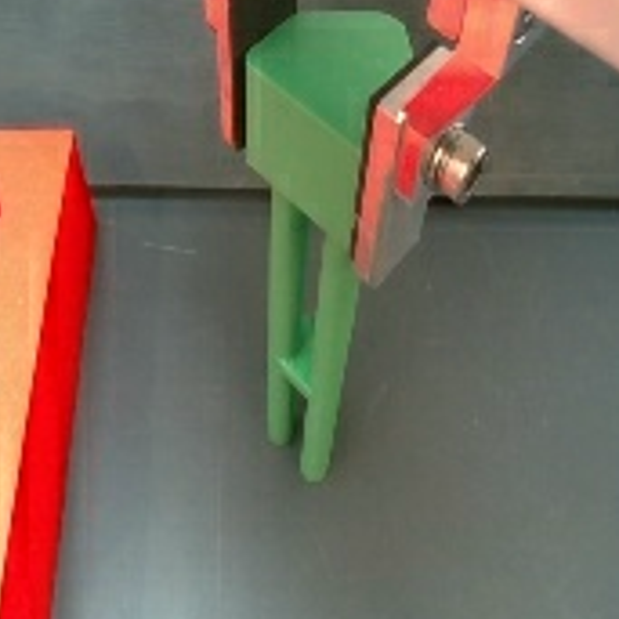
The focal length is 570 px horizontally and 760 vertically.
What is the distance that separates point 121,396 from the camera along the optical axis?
0.258 m

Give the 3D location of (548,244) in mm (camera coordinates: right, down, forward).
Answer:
(132, -27, 319)

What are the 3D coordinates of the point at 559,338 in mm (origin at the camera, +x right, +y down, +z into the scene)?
(125, 11, 292)

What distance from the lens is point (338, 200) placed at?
0.134 metres

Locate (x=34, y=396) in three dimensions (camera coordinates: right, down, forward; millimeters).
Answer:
(-102, 24, 205)

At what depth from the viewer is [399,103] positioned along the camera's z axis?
10.8 cm

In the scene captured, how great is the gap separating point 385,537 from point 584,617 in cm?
8.1

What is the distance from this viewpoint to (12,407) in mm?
198

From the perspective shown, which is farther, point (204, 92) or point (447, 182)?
point (204, 92)

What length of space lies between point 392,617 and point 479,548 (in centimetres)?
4.4

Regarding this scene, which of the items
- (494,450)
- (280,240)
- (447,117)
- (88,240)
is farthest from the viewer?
(88,240)

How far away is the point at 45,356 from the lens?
0.217 meters

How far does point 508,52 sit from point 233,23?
64 mm

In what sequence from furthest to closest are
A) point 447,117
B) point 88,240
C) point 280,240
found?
point 88,240
point 280,240
point 447,117

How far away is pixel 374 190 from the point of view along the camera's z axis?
11.8cm

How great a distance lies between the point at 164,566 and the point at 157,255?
12.3 centimetres

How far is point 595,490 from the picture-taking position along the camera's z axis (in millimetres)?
256

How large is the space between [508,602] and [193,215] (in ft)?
0.679

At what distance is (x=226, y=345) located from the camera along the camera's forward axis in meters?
0.275

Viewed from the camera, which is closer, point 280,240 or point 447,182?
point 447,182

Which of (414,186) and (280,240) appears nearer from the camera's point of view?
(414,186)

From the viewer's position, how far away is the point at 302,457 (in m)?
0.243

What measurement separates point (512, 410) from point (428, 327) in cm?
4.9
